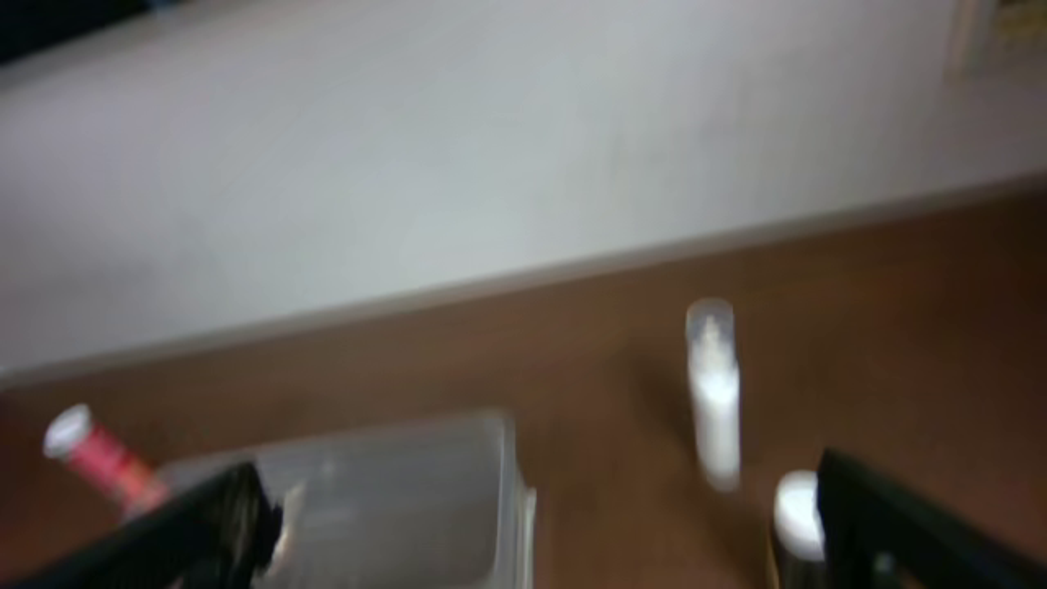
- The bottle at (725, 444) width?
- 1.1 inches
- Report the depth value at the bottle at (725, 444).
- 15.0 inches
